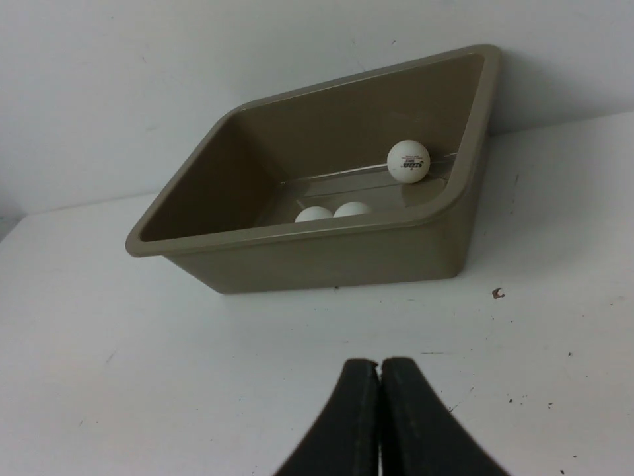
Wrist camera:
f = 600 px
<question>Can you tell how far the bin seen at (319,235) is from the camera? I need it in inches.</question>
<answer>16.1 in</answer>
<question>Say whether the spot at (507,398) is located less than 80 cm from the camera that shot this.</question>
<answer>Yes</answer>
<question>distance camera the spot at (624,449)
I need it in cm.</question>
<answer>30.5 cm</answer>
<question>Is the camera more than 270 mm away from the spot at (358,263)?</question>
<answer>Yes</answer>
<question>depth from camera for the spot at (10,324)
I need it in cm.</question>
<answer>69.9 cm</answer>
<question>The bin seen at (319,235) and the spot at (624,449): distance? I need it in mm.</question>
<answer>221 mm</answer>
